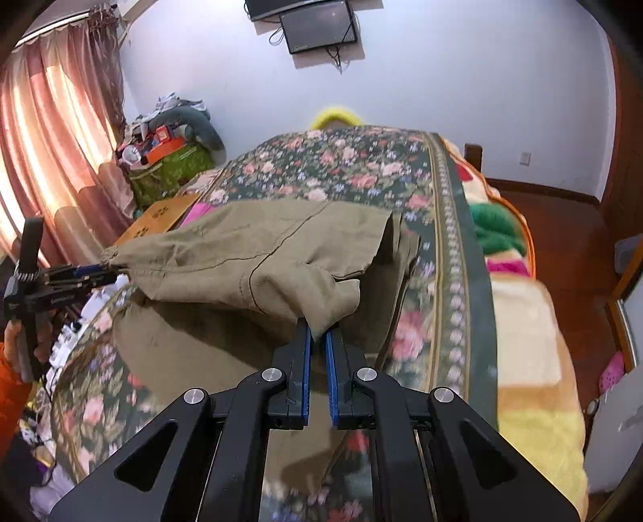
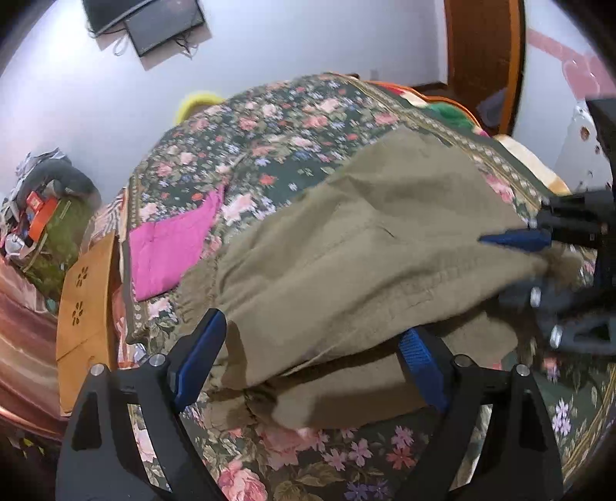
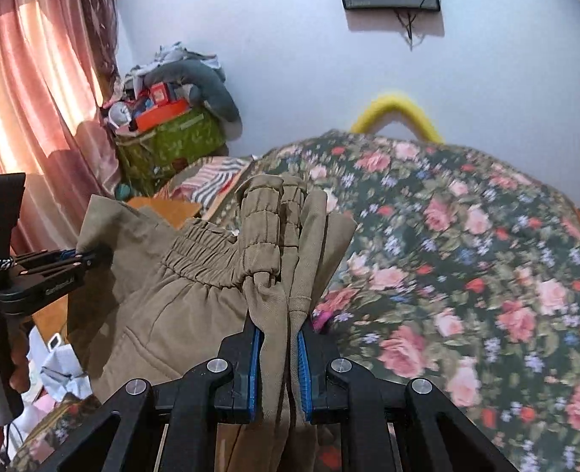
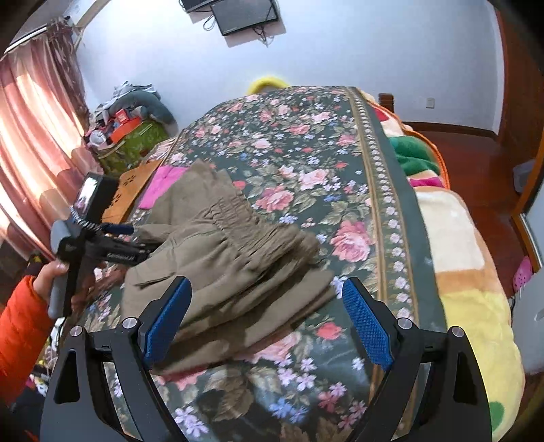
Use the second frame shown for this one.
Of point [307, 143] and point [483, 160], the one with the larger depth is point [307, 143].
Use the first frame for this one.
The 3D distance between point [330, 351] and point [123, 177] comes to 2.16 metres.
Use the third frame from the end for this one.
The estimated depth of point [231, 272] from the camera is 0.19 metres.
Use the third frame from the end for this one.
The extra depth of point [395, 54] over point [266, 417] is 1.19 metres.
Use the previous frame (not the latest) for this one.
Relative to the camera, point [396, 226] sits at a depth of 0.39 metres.
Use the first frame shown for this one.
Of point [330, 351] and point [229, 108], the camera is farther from point [229, 108].
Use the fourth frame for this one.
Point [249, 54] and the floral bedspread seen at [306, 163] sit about 1.28 metres from each other.
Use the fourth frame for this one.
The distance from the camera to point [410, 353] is 0.05 metres.
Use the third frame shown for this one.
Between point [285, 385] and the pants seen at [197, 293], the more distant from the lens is the pants seen at [197, 293].
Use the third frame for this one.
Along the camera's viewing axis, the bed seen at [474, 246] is 0.32 metres out.
